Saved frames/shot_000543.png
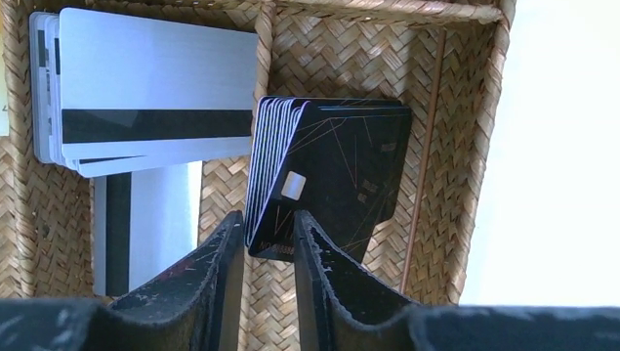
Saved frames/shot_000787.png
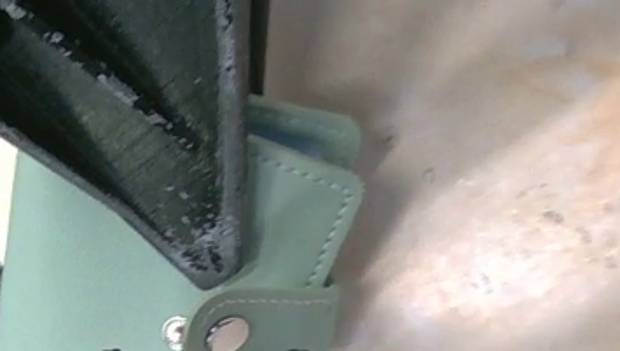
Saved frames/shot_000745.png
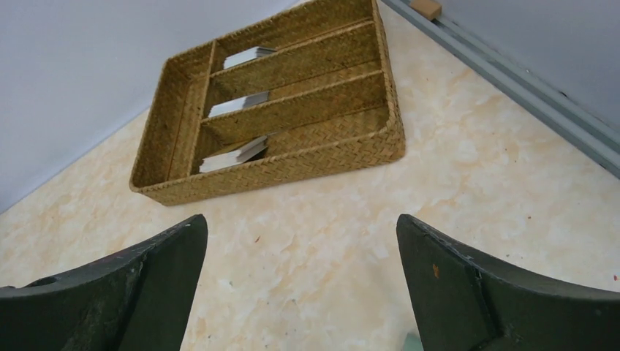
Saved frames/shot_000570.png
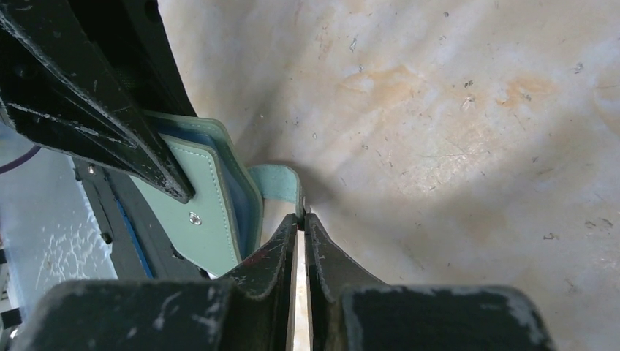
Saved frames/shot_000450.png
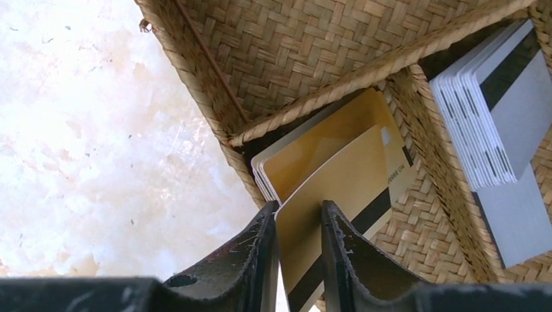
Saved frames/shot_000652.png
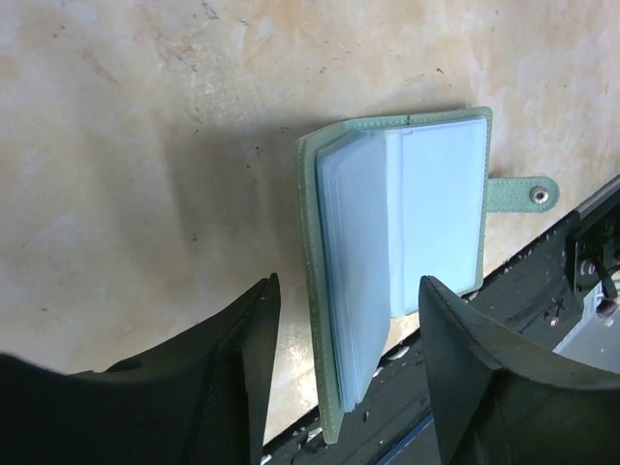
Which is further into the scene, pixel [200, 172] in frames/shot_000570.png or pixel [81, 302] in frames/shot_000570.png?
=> Pixel [200, 172] in frames/shot_000570.png, I'd say.
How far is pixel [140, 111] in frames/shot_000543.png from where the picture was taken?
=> I'd estimate 0.163 meters.
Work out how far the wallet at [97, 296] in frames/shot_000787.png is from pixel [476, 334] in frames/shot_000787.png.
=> I'd say 0.091 meters.
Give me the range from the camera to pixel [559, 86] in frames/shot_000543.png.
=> The depth is 0.218 meters.
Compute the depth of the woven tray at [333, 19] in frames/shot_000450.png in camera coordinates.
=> 0.197 meters.
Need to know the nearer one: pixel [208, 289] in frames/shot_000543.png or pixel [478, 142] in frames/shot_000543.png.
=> pixel [208, 289] in frames/shot_000543.png
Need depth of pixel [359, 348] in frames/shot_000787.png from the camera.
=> Its depth is about 0.182 meters.
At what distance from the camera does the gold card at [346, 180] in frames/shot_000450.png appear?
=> It's about 0.155 meters away.
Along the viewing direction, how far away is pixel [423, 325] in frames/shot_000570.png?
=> Its depth is about 0.031 meters.
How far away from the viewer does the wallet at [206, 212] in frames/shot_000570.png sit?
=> Estimated at 0.161 meters.
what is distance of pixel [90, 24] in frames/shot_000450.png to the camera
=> About 0.211 meters.
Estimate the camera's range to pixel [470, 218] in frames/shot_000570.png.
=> About 0.121 meters from the camera.
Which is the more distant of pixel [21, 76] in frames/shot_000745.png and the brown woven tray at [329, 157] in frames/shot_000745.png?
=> Pixel [21, 76] in frames/shot_000745.png, I'd say.
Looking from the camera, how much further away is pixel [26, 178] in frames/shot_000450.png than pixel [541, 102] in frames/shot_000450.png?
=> Around 0.056 meters deeper.
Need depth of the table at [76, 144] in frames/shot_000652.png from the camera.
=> The depth is 0.128 meters.
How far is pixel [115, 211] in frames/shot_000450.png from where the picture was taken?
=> Somewhere near 0.236 meters.
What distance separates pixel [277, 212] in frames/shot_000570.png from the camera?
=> That's 0.180 meters.
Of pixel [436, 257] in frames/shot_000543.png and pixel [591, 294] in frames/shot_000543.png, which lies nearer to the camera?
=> Looks like pixel [436, 257] in frames/shot_000543.png.
